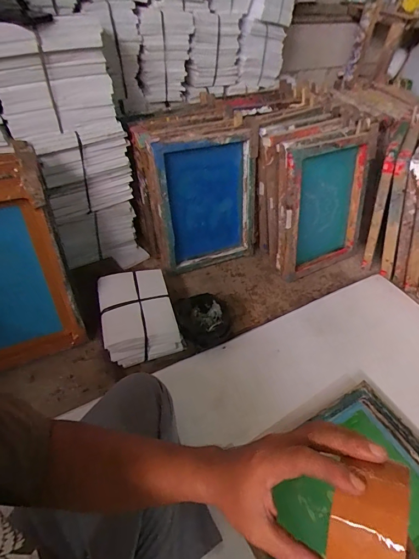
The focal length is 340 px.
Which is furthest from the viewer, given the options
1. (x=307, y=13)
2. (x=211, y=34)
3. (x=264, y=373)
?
(x=307, y=13)

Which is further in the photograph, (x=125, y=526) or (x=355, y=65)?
(x=355, y=65)

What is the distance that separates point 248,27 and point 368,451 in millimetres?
1314

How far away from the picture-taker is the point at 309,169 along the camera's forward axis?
106.9cm

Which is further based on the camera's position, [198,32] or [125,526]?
[198,32]

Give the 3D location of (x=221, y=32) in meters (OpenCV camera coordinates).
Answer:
(0.040, -0.805, 1.105)

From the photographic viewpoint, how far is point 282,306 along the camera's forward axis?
3.700ft

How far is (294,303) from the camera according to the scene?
3.764ft

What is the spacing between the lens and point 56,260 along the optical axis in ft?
2.812

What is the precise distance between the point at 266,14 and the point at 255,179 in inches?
21.57

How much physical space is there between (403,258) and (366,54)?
41.12 inches

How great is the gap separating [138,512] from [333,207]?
1.068 metres

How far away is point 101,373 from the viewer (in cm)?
89.0

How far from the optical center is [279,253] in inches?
47.35

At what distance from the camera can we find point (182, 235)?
3.847 ft

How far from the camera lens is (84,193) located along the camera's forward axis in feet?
3.307

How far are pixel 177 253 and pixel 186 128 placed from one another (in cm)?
40.6

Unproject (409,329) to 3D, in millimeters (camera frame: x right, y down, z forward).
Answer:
(601, 149, 1017)

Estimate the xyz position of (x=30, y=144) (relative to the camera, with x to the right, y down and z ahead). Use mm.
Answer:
(-439, -330, 832)

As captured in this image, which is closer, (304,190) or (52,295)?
(52,295)

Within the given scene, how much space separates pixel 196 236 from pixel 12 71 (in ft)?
2.183

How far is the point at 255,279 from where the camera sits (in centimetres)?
120.4

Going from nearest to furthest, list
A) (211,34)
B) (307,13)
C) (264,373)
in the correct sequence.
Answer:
(264,373)
(211,34)
(307,13)
